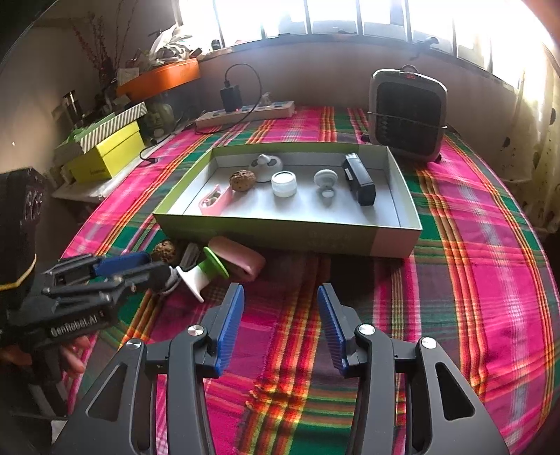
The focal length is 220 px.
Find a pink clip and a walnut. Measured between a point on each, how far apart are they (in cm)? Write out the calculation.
Pink clip: pixel (212, 204), depth ≈ 21.2 cm
Walnut: pixel (242, 180), depth ≈ 23.2 cm
Offset across the image ≈ 3.9 cm
Depth offset = 23.2 − 21.2 = 2.0 cm
Distance = √(offset across the image² + depth offset²) = √(3.9² + 2.0²) = 4.4 cm
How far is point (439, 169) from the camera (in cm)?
24.6
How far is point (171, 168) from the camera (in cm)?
34.0
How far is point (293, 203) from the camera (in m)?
0.224
